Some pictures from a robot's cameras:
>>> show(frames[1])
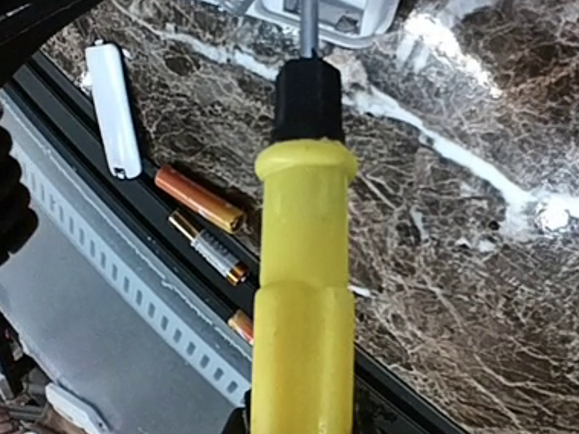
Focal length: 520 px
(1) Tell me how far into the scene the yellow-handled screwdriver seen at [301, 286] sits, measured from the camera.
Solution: 0.086 meters.
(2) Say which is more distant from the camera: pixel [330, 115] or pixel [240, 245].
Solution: Pixel [240, 245].
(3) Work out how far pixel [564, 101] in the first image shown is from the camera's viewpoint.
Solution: 0.113 meters.
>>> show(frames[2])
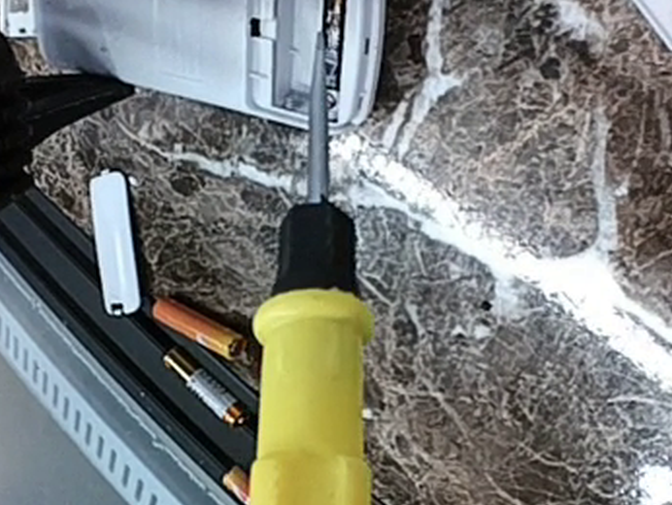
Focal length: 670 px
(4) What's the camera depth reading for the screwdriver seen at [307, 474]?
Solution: 0.081 meters.
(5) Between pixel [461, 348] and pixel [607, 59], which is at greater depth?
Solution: Pixel [461, 348].
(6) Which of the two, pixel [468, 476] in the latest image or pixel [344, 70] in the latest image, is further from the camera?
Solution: Pixel [468, 476] in the latest image.
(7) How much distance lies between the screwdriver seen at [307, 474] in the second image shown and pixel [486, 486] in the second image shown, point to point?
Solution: 0.136 meters.
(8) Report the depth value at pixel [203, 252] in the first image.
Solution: 0.226 meters.
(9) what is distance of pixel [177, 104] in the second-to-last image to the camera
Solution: 0.198 meters.
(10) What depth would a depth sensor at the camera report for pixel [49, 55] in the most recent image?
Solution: 0.222 meters.
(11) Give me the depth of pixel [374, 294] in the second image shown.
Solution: 0.208 meters.
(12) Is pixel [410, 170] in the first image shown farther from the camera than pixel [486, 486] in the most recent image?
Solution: No.
